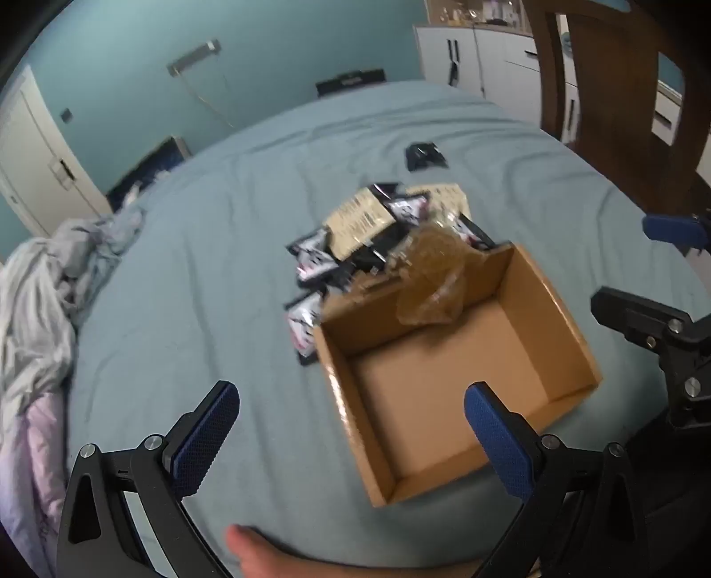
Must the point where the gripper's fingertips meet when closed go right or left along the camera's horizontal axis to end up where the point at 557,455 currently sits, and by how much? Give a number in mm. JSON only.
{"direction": "right", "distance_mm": 60}

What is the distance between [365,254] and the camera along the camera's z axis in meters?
0.28

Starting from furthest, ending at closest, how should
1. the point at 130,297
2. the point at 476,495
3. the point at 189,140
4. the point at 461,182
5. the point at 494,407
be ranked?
the point at 189,140 > the point at 130,297 > the point at 461,182 > the point at 476,495 > the point at 494,407

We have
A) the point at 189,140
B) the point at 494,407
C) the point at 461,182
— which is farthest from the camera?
the point at 189,140

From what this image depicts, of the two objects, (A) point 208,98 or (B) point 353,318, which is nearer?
(B) point 353,318

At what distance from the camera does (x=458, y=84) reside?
3.696ft

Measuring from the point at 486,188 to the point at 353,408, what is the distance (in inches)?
13.69

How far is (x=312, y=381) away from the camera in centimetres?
25.1

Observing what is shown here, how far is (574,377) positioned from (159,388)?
437 millimetres

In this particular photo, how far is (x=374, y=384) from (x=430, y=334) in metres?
0.07

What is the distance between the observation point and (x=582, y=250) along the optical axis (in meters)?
0.25

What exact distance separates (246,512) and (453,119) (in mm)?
740

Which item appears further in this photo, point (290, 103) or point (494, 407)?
point (290, 103)

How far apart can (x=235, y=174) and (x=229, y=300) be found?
0.37 meters

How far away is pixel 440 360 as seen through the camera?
236 mm

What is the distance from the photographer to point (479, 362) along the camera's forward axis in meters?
0.23

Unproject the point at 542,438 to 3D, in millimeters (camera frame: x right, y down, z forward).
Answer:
(59, 42, 64)

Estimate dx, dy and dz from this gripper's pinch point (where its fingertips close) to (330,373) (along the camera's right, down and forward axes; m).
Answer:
(-0.014, 0.010, 0.044)

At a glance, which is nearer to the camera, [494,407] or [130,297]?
[494,407]

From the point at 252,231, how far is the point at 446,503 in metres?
0.42

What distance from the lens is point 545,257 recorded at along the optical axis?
0.26m

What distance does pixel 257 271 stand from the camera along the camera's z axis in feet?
1.12

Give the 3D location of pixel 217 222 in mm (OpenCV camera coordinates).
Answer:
(-241, -146, 433)

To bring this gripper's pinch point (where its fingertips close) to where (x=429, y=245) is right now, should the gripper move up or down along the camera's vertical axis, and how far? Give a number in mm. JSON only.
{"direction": "up", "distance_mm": 78}

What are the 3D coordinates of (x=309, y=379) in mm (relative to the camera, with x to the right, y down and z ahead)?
(-41, 71, 252)

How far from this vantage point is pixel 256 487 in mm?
204

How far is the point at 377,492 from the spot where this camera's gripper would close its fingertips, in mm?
76
